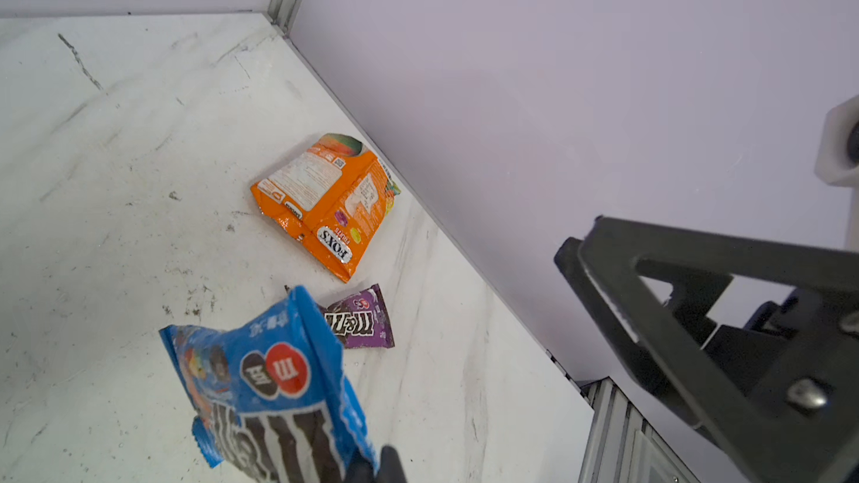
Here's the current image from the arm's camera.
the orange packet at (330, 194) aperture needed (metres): 0.115
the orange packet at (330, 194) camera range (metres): 0.422
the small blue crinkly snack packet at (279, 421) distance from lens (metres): 0.104
